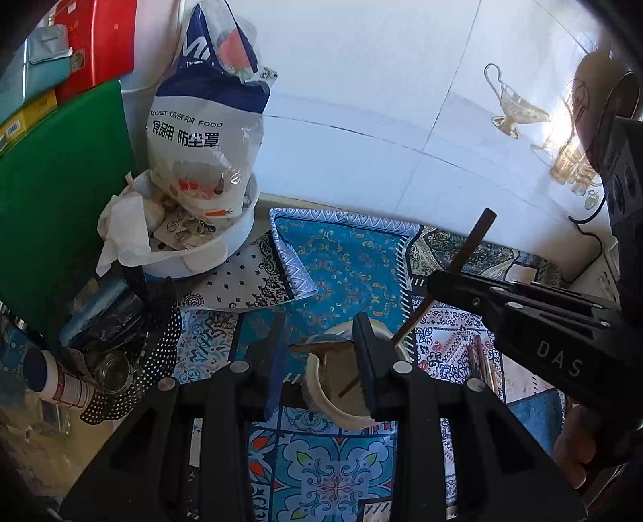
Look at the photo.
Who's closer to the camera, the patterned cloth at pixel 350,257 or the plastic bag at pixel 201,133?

plastic bag

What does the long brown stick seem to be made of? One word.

Wood

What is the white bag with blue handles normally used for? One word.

Carrying

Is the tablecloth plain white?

No, it's colourfully patterned

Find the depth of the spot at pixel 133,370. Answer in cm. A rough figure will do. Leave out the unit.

18

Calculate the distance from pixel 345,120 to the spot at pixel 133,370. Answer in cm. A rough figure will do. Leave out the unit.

37

